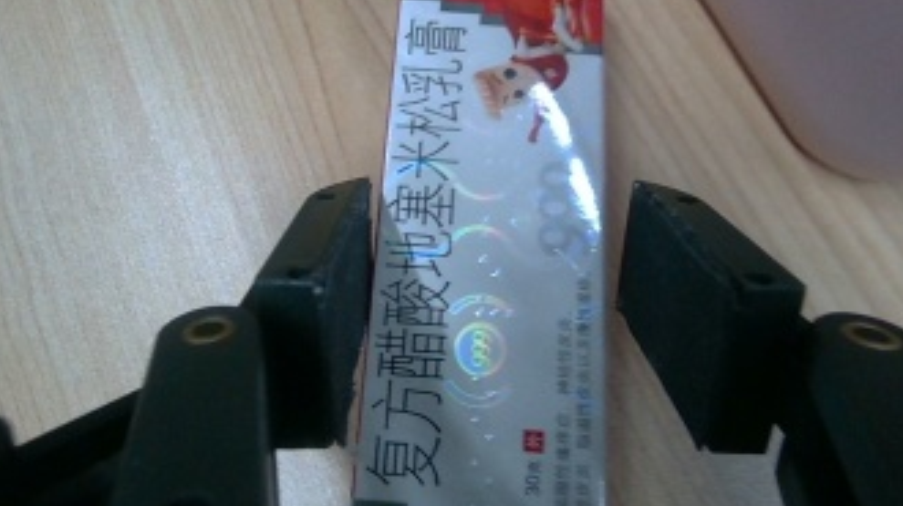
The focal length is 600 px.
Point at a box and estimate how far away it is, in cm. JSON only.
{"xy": [482, 411], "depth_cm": 8.0}
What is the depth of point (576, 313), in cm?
8.4
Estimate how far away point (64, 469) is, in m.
0.061
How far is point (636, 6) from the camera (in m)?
0.142
